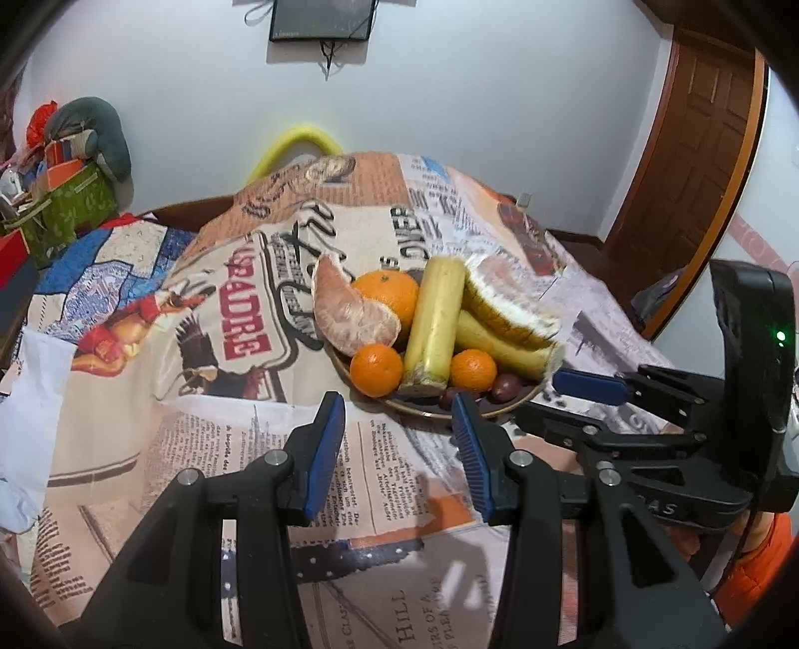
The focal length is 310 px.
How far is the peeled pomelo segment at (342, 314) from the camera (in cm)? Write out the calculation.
True span: about 4.1 cm
Edge pixels: (323, 334), (361, 295)
Span in the image = sqrt((361 - 323)^2 + (334 - 295)^2) = 54 px
Distance = focal length * true span / span in the image = 310 * 4.1 / 54 = 23.5 cm
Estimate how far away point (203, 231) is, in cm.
46.4
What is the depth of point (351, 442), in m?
0.187
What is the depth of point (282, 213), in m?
0.455
